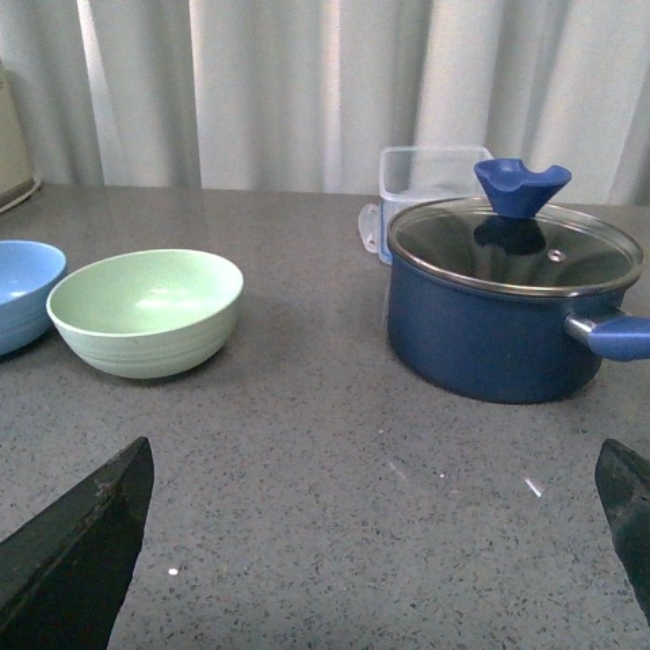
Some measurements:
Is the long handle @ (619, 337) found on the right side of the jaws from the camera's view? Yes
Distance from the jaw tips to the glossy pale mint-green round bowl @ (144, 314) along the approach axis? 307 millimetres
Looking at this frame, should the TCP go left to align with the glossy pale mint-green round bowl @ (144, 314)? Yes
